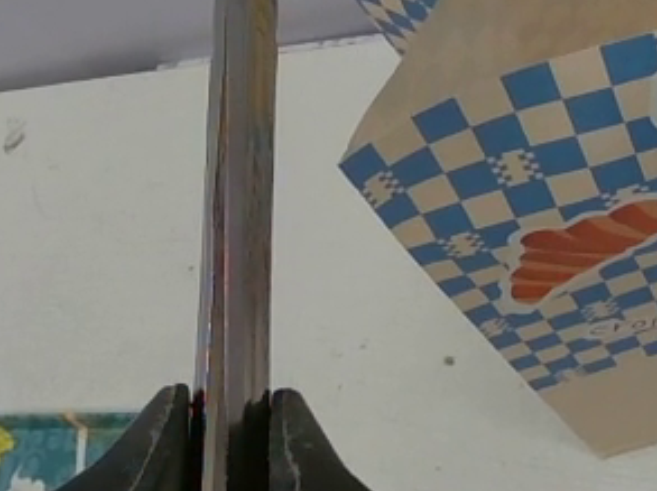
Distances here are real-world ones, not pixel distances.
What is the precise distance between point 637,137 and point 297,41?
1.480ft

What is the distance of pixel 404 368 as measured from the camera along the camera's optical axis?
0.512 metres

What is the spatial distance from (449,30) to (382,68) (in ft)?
1.254

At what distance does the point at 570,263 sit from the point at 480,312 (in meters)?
0.037

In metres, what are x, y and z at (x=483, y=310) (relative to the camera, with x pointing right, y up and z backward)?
(0.052, -0.022, -0.302)

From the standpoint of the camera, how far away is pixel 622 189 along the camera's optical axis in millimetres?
244

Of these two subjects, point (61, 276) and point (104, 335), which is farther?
point (61, 276)

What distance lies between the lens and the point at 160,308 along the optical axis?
62.0 centimetres

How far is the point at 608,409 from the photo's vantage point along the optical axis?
38.7cm

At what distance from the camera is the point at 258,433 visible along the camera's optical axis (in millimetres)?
130

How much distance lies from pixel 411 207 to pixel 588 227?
0.052 meters

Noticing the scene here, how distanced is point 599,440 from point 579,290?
0.501 feet

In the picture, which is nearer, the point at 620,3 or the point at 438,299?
the point at 620,3

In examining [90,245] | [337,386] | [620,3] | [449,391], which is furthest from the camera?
[90,245]

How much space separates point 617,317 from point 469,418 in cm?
18.1

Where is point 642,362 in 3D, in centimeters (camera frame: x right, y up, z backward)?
(12.3, -4.6, -35.0)

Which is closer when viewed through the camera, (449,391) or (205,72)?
(449,391)

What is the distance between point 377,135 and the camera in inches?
9.01

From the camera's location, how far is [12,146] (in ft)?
2.543

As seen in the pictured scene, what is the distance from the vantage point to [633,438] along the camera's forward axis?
0.423m

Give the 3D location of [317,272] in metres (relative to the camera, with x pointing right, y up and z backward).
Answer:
(-0.008, -0.018, -0.567)

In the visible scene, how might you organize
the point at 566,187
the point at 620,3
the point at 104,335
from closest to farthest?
the point at 620,3, the point at 566,187, the point at 104,335

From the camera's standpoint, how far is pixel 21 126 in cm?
78.1
